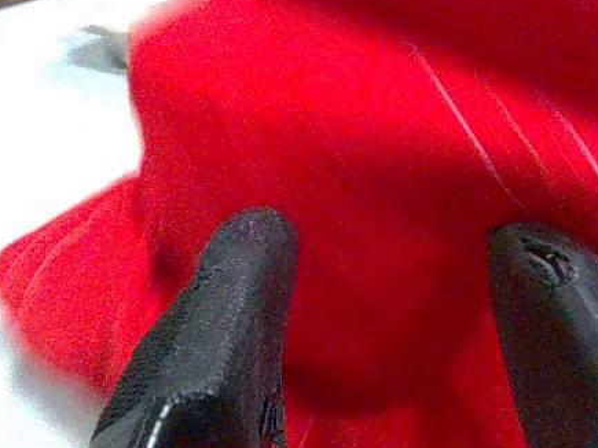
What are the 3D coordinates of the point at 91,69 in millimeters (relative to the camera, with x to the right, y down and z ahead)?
(-165, -124, 453)

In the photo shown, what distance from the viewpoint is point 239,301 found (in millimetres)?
69

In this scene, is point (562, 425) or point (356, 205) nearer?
point (562, 425)

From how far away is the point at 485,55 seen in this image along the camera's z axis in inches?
3.47

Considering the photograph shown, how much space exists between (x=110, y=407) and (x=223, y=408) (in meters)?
0.013

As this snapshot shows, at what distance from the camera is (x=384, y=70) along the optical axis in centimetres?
9.6

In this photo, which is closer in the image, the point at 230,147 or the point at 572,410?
the point at 572,410

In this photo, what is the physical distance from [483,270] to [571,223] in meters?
0.019

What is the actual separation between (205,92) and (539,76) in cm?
6.4

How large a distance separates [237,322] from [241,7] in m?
0.075

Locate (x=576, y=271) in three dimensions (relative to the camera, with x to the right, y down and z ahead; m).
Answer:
(0.038, 0.007, 0.073)

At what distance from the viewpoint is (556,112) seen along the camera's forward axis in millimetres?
85

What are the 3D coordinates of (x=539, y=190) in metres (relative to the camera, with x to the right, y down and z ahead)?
(0.038, -0.005, 0.085)

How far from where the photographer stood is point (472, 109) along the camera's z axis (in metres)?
0.089

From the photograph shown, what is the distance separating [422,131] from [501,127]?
0.013 metres

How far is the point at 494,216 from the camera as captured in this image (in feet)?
0.302

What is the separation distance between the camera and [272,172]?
10.9cm

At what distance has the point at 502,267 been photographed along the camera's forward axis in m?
0.087

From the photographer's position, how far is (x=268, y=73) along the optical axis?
0.107m

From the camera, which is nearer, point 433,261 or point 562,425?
point 562,425

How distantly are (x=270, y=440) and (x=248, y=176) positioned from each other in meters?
0.053
